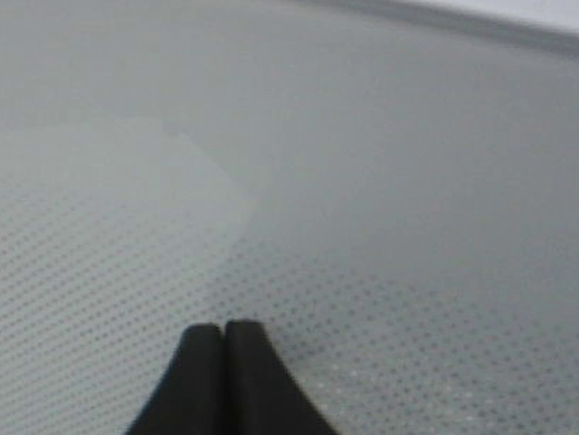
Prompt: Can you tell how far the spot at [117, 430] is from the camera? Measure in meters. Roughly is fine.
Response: Looks like 0.14 meters.

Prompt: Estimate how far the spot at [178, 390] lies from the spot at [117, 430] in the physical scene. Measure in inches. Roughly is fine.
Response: About 2 inches, straight-line.

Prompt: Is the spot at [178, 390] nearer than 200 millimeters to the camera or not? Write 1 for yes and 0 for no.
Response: 1

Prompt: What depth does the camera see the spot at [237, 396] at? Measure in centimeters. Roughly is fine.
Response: It's 9 centimeters away.

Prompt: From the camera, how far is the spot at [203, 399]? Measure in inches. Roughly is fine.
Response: Roughly 4 inches.

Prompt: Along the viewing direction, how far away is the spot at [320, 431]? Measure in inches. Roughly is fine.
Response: The spot at [320, 431] sits about 3 inches away.

